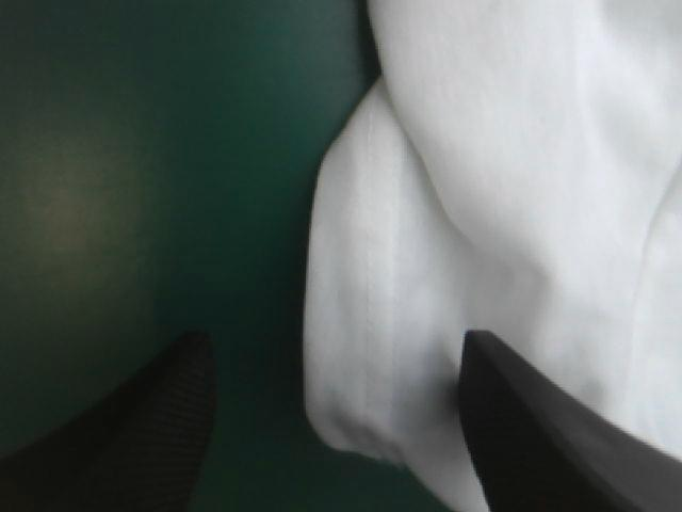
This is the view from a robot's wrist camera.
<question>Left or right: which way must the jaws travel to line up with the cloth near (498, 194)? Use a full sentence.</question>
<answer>To reach the cloth near (498, 194), the hand has to go right.</answer>
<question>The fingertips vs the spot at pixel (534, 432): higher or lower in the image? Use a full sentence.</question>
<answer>The fingertips are higher in the image.</answer>
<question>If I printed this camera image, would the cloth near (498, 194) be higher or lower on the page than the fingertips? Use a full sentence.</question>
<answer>In the camera image, the cloth near (498, 194) appears higher than the fingertips.</answer>
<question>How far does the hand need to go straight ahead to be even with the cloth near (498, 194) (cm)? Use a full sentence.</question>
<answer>Looking down the gripper's axis, the fingertips are behind the cloth near (498, 194) by 1.7 cm.</answer>
